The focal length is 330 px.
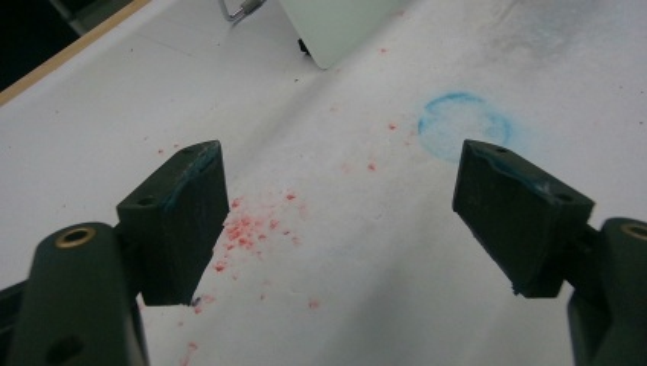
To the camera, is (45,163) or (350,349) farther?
(45,163)

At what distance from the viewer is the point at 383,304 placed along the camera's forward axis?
0.14 metres

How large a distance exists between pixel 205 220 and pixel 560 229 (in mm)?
90

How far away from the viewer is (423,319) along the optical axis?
0.426 ft

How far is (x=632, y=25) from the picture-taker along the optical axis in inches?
7.31

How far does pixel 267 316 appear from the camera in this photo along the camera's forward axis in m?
0.14

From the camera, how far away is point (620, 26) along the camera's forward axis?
187mm

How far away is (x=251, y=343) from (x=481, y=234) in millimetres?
103

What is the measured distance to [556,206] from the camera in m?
0.07

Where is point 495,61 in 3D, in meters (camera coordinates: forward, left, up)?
(0.197, -0.102, 0.073)

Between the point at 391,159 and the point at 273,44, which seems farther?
the point at 273,44

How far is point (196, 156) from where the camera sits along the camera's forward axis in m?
0.10

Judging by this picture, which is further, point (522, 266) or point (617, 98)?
point (617, 98)

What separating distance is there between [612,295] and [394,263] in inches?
3.47

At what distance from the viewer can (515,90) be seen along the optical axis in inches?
7.13

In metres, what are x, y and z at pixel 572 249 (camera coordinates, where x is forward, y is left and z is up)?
(0.077, -0.059, -0.016)

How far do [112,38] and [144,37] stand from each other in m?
0.05
